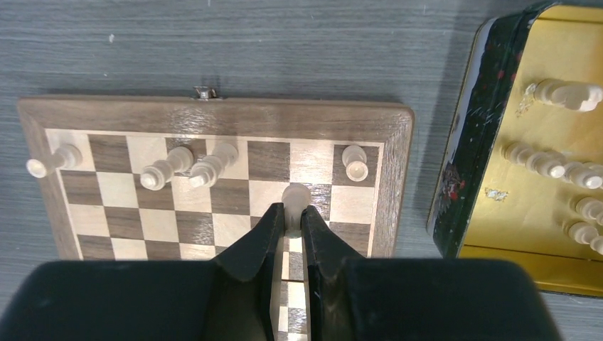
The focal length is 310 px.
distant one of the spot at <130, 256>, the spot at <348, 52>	The spot at <130, 256>
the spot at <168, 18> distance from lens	218 mm
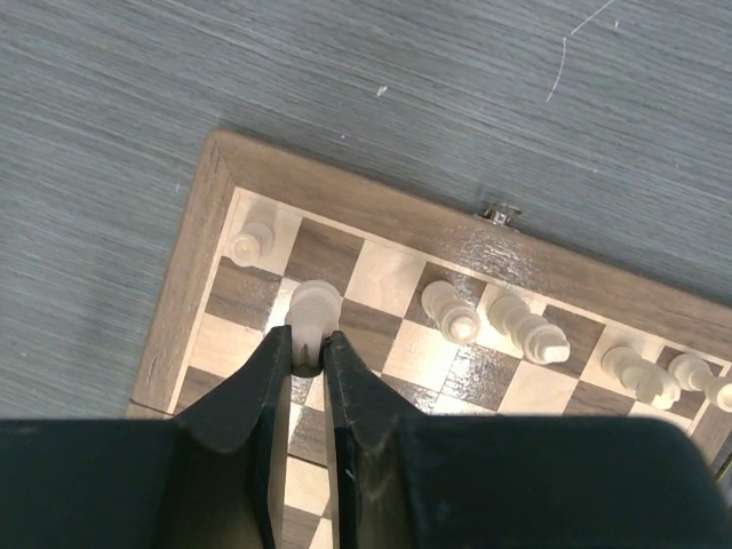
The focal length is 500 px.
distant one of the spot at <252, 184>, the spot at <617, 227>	The spot at <617, 227>
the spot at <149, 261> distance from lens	253 mm
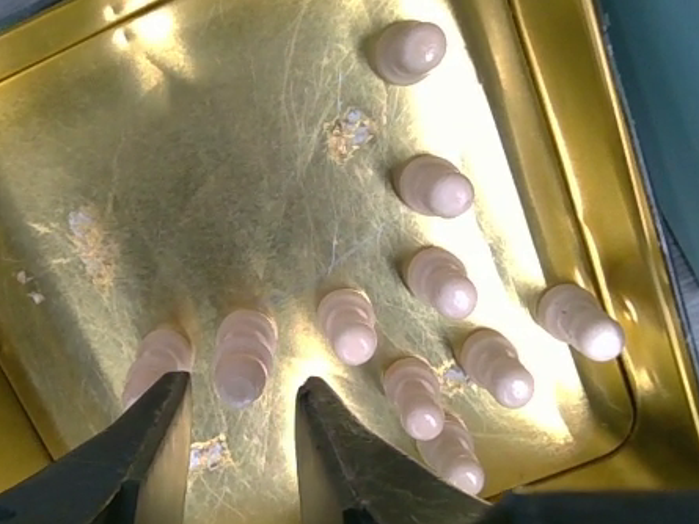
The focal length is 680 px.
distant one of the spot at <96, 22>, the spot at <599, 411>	The spot at <599, 411>
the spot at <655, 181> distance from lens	188 mm
